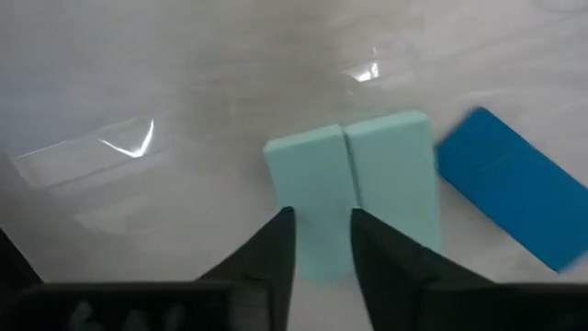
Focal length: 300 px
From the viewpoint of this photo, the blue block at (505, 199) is 13.0 cm away.
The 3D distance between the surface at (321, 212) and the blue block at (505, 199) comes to 8.4 cm.
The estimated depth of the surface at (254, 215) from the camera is 14.8 cm.
